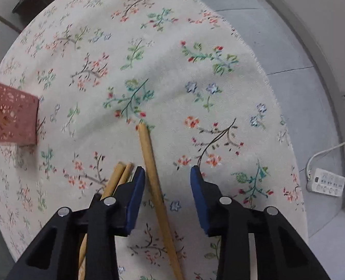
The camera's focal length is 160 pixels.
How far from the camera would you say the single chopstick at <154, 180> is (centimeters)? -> 12.8 centimeters
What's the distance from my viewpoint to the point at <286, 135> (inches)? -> 4.8 inches
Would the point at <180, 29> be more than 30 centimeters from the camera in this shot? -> No
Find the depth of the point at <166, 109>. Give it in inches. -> 5.2 inches
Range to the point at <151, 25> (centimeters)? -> 14.4 centimeters
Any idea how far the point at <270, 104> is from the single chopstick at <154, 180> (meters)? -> 0.124 meters
